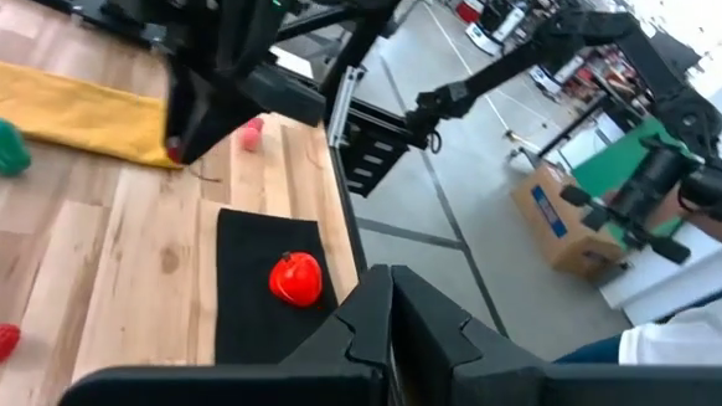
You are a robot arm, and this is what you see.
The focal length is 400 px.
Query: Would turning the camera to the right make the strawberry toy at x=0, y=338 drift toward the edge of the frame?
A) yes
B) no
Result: A
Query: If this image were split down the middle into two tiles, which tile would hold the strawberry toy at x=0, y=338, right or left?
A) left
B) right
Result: A
